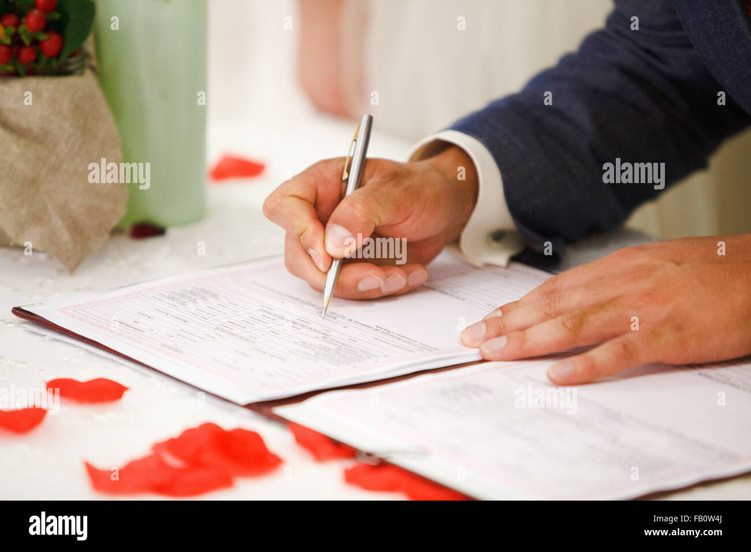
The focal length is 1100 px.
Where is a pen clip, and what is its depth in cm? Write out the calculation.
Pixel: (350, 155)
Opposite edges: (343, 180), (358, 123)
Size in pixels = √((358 − 343)² + (180 − 123)²) = 59 px
Physical size ≈ 3.7 cm
Depth = focal length × physical size ÷ size in pixels = 1100 × 3.7 ÷ 59 = 69.0 cm
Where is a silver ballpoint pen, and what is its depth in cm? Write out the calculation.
Pixel: (350, 187)
Opposite edges: (322, 317), (365, 114)
Size in pixels = √((365 − 322)² + (317 − 114)²) = 208 px
Physical size ≈ 12.8 cm
Depth = focal length × physical size ÷ size in pixels = 1100 × 12.8 ÷ 208 = 67.7 cm
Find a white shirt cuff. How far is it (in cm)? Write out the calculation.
Pixel: (484, 207)
Opposite edges: (450, 130), (505, 265)
Size in pixels = √((505 − 450)² + (265 − 130)²) = 146 px
Physical size ≈ 9.9 cm
Depth = focal length × physical size ÷ size in pixels = 1100 × 9.9 ÷ 146 = 74.6 cm
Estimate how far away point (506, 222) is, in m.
0.753
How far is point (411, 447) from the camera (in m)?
0.507
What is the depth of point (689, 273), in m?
0.597
